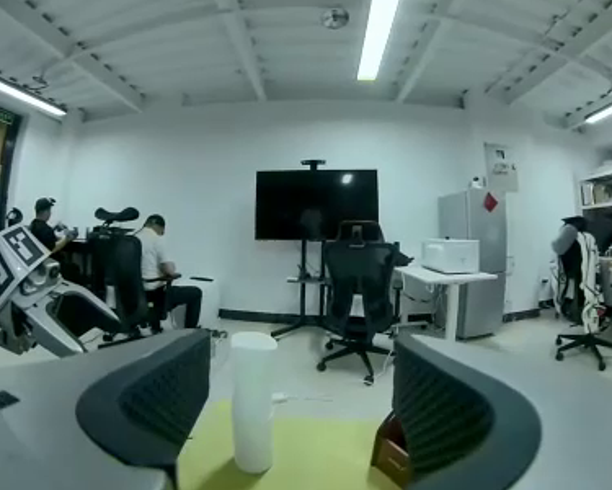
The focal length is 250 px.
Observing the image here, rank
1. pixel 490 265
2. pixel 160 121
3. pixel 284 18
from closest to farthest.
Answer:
pixel 284 18 → pixel 490 265 → pixel 160 121

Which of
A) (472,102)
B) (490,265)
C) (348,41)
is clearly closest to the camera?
(348,41)

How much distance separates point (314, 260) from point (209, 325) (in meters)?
1.39

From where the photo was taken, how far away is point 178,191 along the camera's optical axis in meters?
2.79

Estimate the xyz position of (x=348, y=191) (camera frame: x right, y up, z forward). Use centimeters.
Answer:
(40.9, 50.6, 230.7)

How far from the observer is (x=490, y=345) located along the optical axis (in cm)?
200.6

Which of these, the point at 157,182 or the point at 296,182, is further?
the point at 157,182

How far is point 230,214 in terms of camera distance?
2776 millimetres

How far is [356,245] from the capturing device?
5.435 ft

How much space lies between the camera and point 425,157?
2623 millimetres

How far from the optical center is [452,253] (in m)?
1.71

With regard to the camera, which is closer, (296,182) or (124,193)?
(296,182)

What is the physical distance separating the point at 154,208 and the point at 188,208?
500 mm

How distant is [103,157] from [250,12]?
295.0cm

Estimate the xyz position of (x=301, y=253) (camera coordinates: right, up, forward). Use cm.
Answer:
(-5.6, -10.2, 275.1)

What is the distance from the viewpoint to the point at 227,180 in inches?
108.84

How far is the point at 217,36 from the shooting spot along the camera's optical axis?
5.811ft

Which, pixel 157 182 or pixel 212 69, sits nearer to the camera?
pixel 212 69

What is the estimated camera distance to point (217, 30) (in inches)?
66.58

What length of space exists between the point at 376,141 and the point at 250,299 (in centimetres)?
235.0

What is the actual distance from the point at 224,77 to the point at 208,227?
1.83 m

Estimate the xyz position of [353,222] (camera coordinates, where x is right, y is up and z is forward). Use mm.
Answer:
(325, 149, 1672)

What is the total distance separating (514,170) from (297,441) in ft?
11.62
